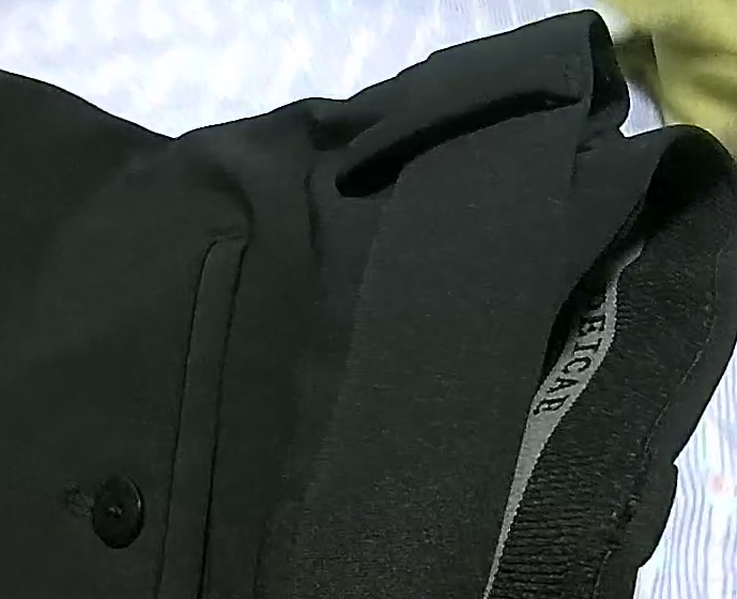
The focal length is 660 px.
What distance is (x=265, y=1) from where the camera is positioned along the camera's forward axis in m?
0.720

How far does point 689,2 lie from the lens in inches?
23.88

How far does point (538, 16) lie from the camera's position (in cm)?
81.7

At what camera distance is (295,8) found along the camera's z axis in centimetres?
71.3

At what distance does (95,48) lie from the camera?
0.612 m

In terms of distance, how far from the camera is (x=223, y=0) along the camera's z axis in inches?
28.27

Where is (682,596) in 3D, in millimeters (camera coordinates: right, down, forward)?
(171, 148, 294)

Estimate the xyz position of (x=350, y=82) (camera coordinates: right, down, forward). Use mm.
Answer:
(-15, -203, 588)

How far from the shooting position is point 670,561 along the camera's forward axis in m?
0.308

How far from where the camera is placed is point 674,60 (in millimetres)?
586

